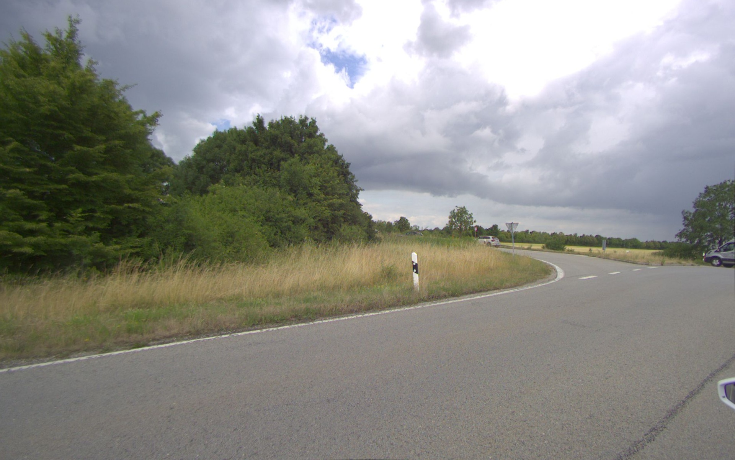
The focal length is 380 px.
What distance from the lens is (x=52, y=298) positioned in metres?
7.49

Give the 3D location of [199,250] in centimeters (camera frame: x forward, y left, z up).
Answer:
(1197, 543, -55)

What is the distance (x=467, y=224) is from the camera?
218 ft

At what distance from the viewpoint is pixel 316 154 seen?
27083 mm

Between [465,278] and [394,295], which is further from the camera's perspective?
[465,278]

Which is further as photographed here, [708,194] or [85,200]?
[708,194]

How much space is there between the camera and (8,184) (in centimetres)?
956

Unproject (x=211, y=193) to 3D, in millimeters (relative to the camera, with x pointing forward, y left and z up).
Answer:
(19057, 8041, 1904)

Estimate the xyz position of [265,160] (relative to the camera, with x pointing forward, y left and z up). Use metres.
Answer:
(27.15, 7.58, 4.98)

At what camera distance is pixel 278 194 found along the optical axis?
22424 mm

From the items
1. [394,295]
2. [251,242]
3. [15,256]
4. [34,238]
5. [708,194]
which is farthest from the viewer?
[708,194]

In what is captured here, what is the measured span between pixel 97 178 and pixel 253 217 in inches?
341

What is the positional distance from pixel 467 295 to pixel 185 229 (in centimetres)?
875

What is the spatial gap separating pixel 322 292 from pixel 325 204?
1582cm

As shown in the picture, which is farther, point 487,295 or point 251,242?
point 251,242

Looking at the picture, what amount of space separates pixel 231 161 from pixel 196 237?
17.1 meters

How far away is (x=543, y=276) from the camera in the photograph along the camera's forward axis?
13741 millimetres

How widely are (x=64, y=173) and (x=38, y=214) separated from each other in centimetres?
115

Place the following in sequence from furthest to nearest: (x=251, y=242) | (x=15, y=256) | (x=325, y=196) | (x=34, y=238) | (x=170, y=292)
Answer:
(x=325, y=196), (x=251, y=242), (x=15, y=256), (x=34, y=238), (x=170, y=292)

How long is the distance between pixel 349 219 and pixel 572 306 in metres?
20.8

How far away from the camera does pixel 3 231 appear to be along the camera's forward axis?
887 centimetres

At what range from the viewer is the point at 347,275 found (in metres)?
10.2

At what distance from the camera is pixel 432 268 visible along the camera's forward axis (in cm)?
1351
